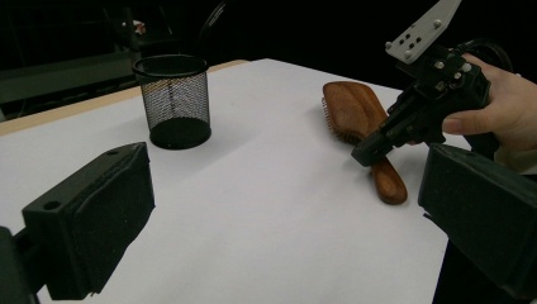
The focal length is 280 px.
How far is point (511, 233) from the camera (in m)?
0.065
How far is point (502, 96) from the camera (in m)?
0.253
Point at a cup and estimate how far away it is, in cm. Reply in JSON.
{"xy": [172, 122], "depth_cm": 33.3}
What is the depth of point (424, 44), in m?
0.239
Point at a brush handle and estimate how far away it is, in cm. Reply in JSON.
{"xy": [391, 193], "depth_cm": 28.6}
